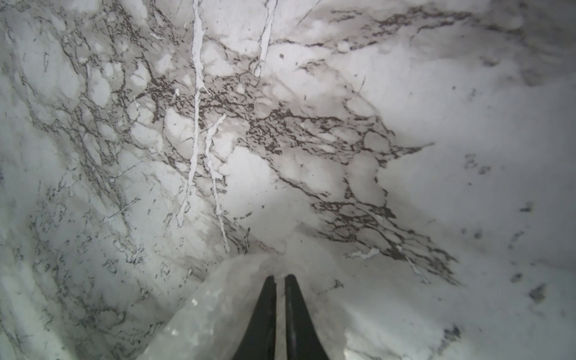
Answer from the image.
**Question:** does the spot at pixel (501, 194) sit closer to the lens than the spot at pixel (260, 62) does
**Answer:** yes

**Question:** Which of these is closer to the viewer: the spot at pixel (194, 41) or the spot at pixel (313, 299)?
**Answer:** the spot at pixel (313, 299)

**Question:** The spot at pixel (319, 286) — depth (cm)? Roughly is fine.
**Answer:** approx. 11 cm

